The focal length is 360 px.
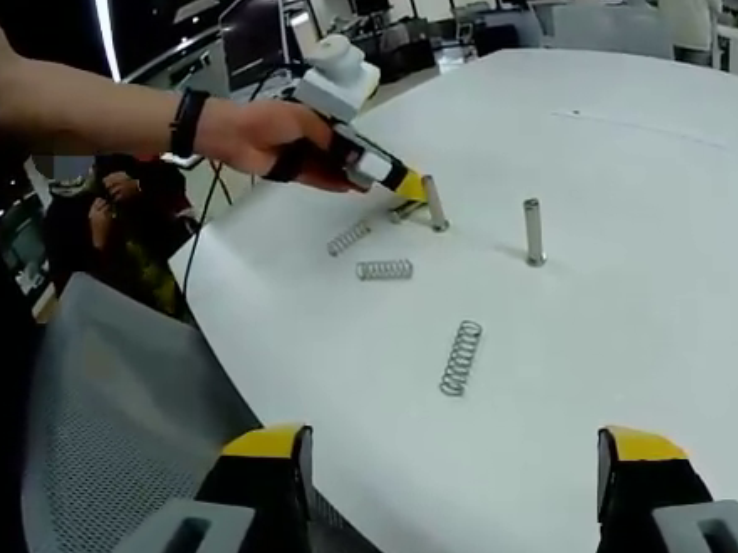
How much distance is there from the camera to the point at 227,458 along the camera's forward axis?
0.281 ft

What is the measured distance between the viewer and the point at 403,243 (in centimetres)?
35.3

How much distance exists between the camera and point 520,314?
0.239 m

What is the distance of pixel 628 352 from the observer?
18.0 centimetres

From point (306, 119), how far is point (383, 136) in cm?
35.0

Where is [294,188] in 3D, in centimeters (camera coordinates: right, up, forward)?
(-12.9, 14.5, 57.7)

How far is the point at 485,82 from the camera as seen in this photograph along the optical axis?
71.0 cm

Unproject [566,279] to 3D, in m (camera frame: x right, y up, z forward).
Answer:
(0.151, -0.002, 0.244)

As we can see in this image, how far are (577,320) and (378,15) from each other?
19.254 feet

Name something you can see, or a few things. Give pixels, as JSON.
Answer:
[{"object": "mesh chair", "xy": [116, 473]}]

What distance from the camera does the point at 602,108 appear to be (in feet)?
1.454

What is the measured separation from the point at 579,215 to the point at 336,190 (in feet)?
0.805

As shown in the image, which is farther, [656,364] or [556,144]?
[556,144]

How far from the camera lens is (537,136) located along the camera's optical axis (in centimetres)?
42.9

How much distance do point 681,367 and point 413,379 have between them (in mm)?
184

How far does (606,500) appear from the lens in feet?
0.209

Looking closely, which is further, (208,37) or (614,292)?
(208,37)

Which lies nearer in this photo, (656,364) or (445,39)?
(656,364)
